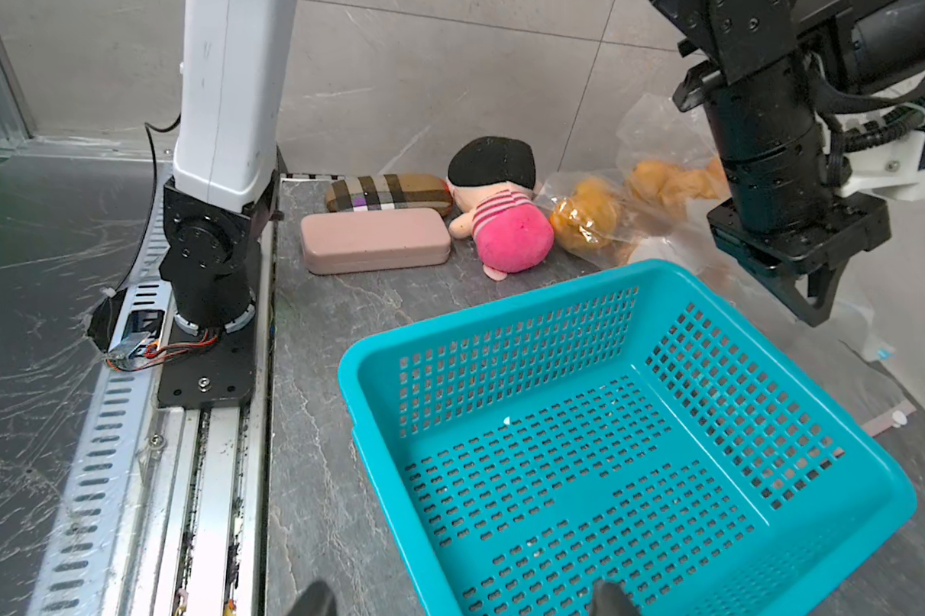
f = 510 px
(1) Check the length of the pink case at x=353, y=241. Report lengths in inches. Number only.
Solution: 6.2
